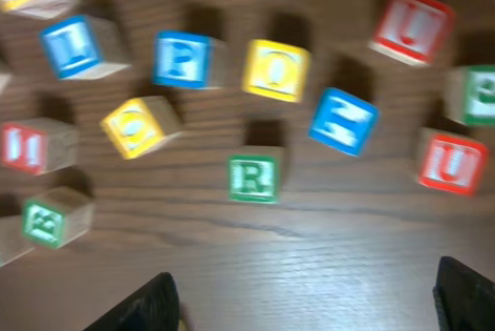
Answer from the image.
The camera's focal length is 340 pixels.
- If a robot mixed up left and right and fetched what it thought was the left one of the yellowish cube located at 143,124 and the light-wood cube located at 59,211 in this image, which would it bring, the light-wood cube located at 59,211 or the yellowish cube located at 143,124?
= the yellowish cube
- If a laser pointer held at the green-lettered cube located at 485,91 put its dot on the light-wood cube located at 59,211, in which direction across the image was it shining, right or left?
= left
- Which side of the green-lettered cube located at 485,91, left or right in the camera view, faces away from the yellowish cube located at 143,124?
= right
